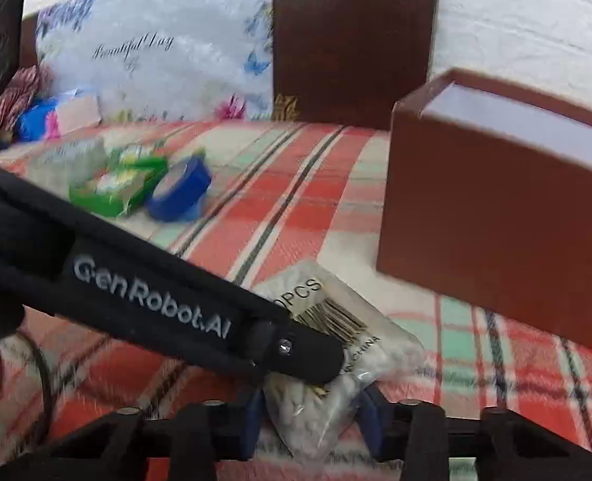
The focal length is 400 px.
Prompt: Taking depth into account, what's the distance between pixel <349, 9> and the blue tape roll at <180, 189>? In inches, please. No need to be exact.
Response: 13in.

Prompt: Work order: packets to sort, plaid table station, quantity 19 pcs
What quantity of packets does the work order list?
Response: The work order lists 19 pcs.

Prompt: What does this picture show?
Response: It shows a robot gripper close to a small plastic packet on a plaid cloth, with other objects around it.

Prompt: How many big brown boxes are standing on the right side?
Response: Just one.

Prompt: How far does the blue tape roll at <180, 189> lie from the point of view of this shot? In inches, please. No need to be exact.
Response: 11in.

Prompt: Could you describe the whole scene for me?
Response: A black gripper arm reaches over a surface covered in red, green and white plaid cloth, close to a small clear plastic packet with a barcode label. A brown box with a pale interior stands on the right, and a few small items, including a round blue one, sit on the left. Behind them are a white, blue-patterned item with cursive writing and a white wall.

